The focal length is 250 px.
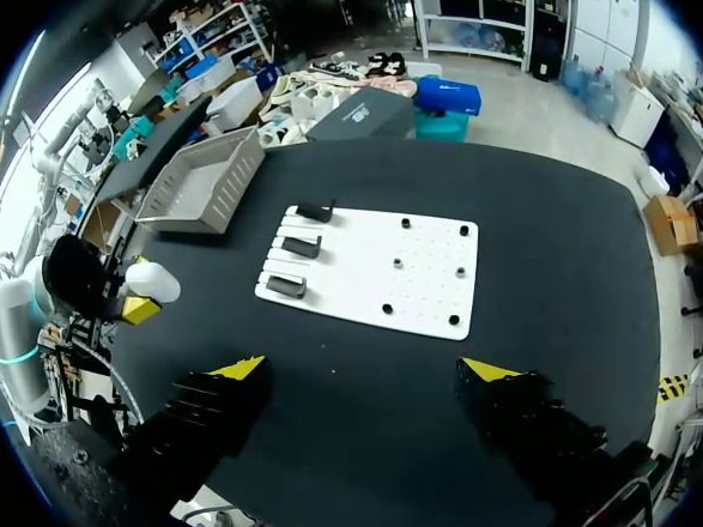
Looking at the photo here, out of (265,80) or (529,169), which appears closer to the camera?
(529,169)

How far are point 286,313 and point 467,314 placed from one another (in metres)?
0.239

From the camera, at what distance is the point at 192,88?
1720 mm

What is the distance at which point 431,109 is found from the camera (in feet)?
3.585

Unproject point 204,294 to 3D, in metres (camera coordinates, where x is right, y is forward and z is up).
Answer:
(-0.269, 0.403, -0.054)

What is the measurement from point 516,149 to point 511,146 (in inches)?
1.45

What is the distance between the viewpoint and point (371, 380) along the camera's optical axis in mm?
277

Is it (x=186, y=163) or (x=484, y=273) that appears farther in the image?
(x=186, y=163)

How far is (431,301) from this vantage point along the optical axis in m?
0.290

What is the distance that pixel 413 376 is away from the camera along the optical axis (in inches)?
10.48

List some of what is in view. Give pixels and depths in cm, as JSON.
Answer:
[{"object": "whole board", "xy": [383, 273], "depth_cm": 32.1}, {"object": "case", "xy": [152, 283], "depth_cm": 15.9}]

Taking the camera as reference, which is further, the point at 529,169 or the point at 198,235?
the point at 198,235

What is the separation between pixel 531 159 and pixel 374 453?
52.3 cm

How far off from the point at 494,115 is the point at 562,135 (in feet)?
1.919

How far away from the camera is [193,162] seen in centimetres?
59.3

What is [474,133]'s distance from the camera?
1.411 m

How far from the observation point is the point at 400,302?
300 millimetres

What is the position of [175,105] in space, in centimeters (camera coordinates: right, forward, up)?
(-213.5, 203.0, 188.6)
